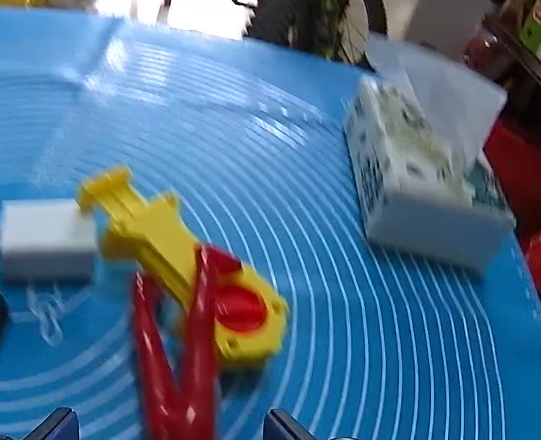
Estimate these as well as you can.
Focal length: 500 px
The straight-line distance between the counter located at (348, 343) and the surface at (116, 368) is twelve centimetres.
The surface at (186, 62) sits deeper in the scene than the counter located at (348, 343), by eighteen centimetres.
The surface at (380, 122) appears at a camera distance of thirty-two centimetres.
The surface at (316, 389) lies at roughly twenty-two centimetres from the camera.
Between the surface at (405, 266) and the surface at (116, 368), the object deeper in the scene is the surface at (405, 266).
